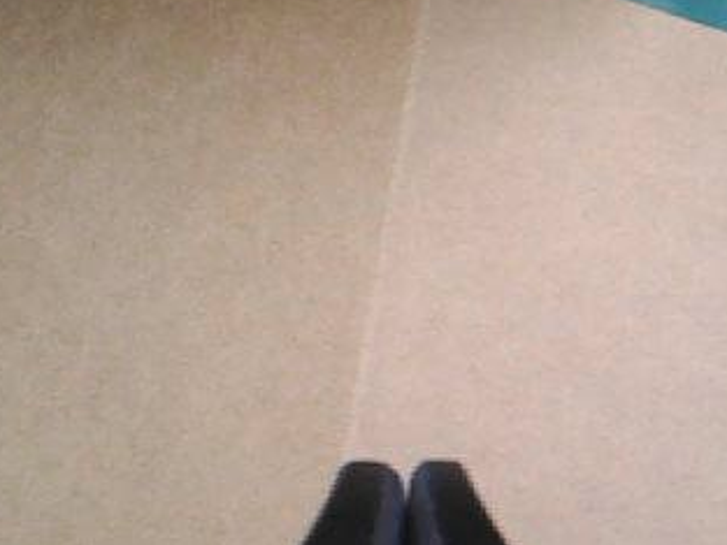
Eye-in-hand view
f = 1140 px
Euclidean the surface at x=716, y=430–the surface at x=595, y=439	25 millimeters
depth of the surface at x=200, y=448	268 millimeters
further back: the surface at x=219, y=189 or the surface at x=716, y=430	The surface at x=219, y=189
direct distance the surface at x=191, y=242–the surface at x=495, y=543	196 millimeters
